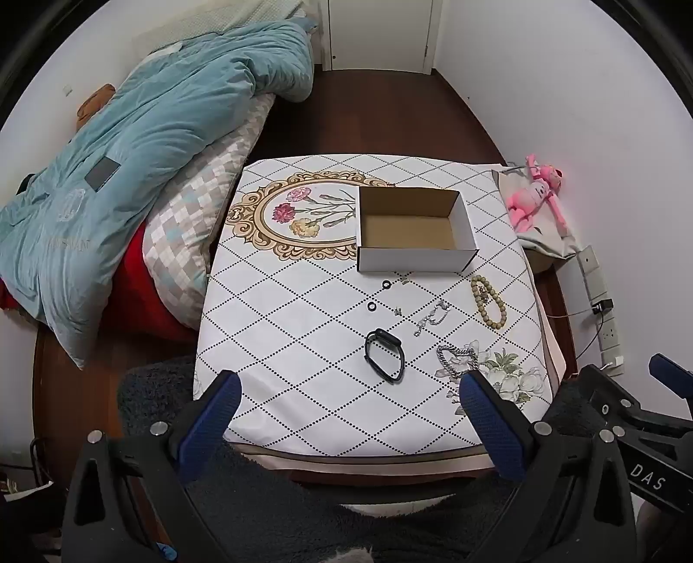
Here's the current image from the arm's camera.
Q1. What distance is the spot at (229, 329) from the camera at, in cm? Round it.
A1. Around 37 cm.

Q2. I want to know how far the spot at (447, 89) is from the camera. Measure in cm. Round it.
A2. Roughly 147 cm from the viewpoint.

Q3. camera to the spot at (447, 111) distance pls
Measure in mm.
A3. Approximately 1367 mm.

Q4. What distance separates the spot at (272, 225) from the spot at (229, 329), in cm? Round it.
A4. ~20 cm

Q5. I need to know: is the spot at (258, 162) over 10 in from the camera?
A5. yes

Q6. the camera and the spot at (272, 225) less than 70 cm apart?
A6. yes

